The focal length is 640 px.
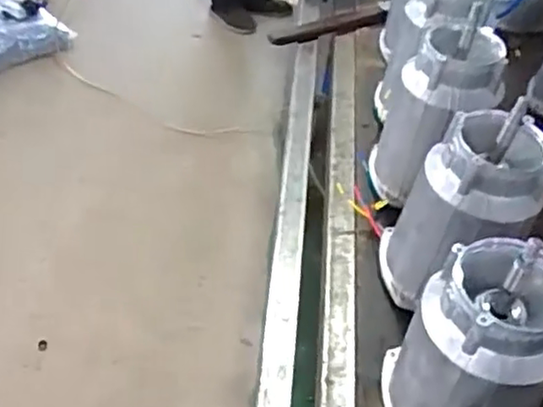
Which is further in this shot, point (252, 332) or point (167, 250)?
point (167, 250)

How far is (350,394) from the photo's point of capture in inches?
27.16

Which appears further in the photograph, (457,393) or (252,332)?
(252,332)

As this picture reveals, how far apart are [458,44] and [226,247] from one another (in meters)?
1.11

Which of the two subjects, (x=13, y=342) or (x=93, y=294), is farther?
(x=93, y=294)

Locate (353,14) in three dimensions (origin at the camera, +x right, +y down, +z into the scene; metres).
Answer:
(0.145, -0.339, 1.174)

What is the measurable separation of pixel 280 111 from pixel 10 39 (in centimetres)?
113.2

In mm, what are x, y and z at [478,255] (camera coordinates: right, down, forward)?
(171, 43, 559)

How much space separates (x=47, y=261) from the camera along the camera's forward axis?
6.363 feet

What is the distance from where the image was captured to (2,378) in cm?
164.5

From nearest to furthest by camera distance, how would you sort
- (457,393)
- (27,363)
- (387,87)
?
(457,393)
(387,87)
(27,363)

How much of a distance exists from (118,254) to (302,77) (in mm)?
1035

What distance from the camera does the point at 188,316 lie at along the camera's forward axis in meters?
1.69

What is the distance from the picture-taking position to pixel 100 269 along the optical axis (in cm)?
185.9

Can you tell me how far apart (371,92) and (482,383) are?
1.937 feet

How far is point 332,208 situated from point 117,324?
1.03 m

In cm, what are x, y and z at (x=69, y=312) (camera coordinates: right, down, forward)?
(-55.3, 30.0, 172.5)

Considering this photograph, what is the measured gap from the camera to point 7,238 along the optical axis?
2.00 metres

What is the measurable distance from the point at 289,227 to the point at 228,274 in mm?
906

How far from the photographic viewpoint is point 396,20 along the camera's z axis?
1083 millimetres

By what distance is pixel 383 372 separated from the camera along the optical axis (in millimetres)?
705

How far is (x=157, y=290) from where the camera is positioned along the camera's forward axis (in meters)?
1.79

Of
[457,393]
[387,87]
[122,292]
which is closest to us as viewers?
[457,393]
